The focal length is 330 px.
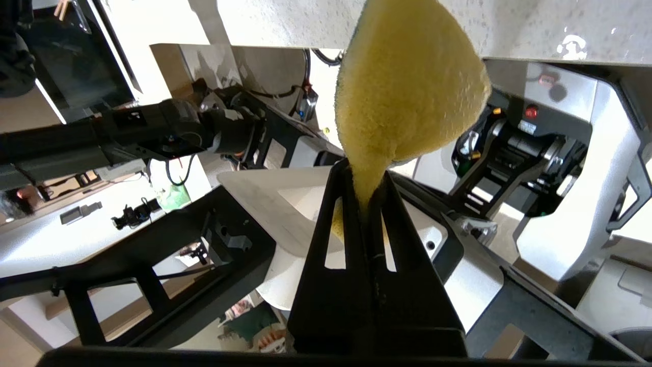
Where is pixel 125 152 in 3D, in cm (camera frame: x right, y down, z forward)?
(-31.0, -4.8, 50.4)

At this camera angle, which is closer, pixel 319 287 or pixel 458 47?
pixel 319 287

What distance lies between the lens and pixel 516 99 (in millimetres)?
827

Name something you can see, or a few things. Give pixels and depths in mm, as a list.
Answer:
- sponge (407,81): 105 mm

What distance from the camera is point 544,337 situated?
341mm

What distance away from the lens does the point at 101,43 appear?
3.696ft

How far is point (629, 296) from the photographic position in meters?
0.905

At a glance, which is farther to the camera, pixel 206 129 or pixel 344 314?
pixel 206 129

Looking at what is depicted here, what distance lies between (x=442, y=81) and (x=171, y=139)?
0.514m

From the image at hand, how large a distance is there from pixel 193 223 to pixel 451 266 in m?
0.303

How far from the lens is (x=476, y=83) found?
11.0 cm

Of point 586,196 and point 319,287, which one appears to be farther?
point 586,196

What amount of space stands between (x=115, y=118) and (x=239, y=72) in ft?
6.689

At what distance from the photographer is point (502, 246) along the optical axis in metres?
1.061

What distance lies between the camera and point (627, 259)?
985 mm

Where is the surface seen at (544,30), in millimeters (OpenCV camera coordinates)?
(142, -100, 212)

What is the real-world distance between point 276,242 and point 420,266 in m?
0.191

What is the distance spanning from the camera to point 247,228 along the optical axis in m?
0.271
